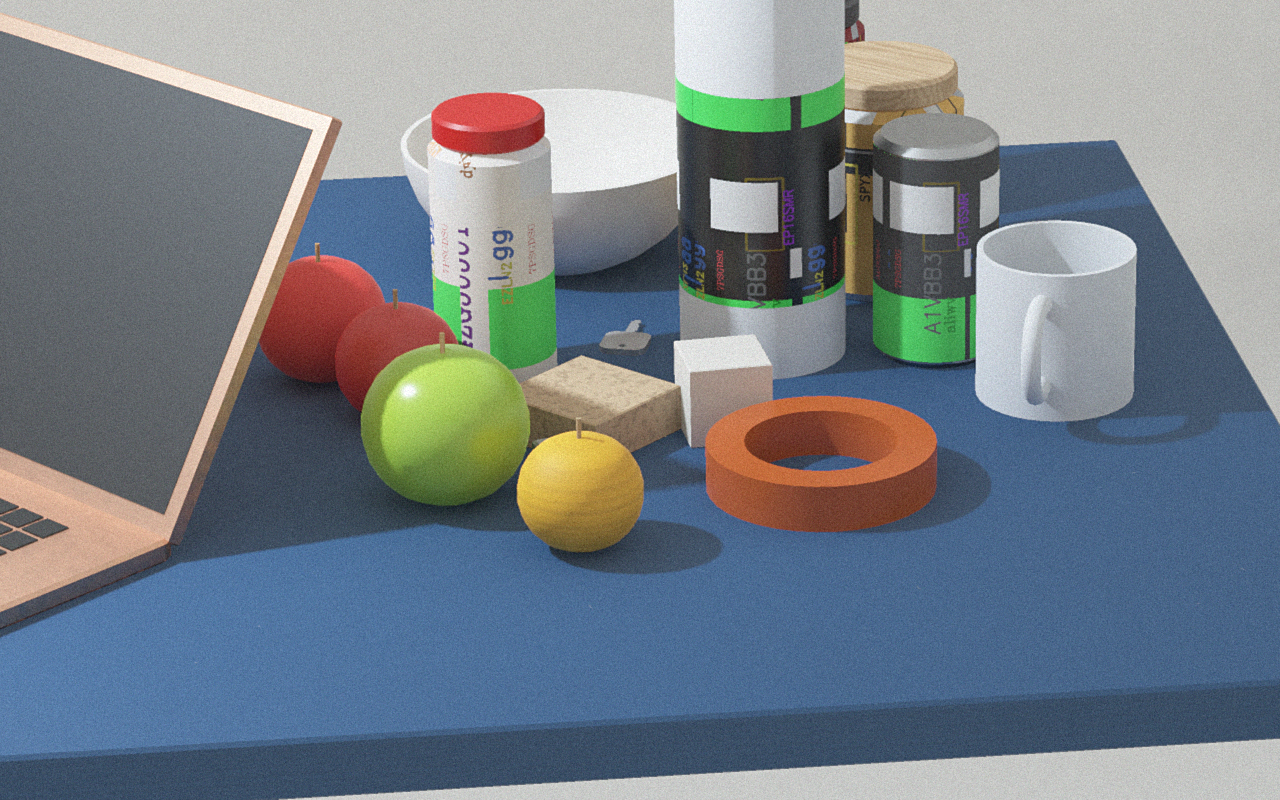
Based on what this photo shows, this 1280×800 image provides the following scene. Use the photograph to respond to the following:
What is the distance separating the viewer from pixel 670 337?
241.6cm

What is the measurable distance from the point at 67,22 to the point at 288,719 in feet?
13.240

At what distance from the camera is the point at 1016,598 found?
6.899 feet

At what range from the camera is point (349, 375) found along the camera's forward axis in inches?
90.15

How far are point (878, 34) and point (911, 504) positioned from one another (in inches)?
144.56

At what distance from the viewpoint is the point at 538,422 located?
2.269 meters

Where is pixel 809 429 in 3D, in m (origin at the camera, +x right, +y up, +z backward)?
(0.085, -0.015, -2.259)

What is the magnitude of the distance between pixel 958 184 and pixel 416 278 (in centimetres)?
34.4

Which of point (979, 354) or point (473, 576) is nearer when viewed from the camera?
point (473, 576)

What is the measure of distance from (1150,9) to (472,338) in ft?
12.079

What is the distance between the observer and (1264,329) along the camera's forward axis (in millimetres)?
4846

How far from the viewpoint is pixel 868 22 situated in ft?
19.258

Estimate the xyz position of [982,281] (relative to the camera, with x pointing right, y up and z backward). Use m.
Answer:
(0.175, 0.061, -2.299)

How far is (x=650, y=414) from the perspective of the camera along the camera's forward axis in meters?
2.275

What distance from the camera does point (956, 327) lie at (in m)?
2.355

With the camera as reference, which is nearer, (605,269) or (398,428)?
(398,428)

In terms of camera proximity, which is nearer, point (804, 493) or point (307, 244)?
point (804, 493)
